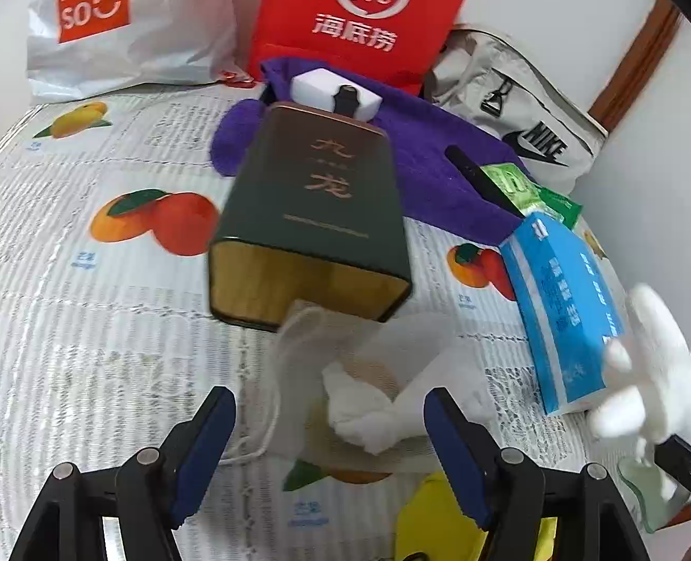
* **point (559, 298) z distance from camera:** 0.196 m
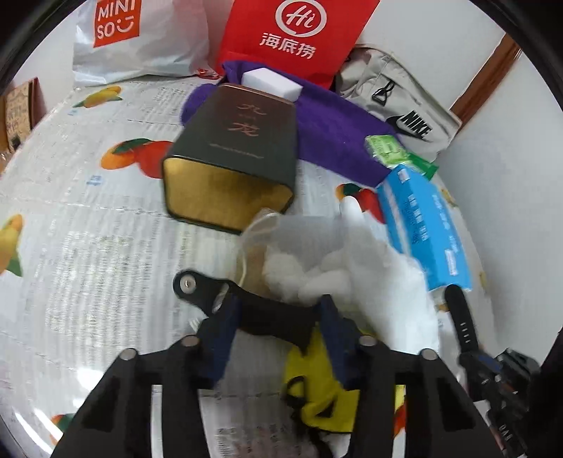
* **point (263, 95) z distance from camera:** 0.159 m
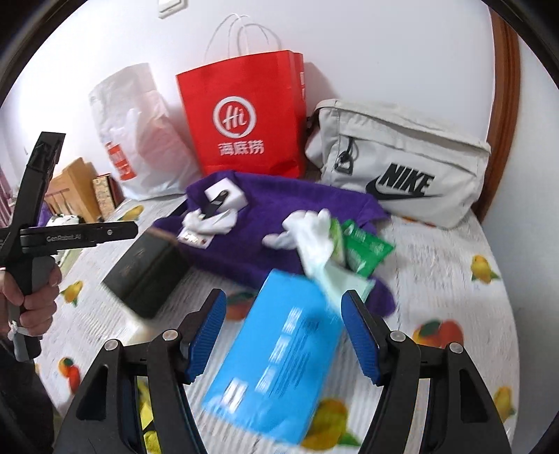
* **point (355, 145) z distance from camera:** 0.317 m
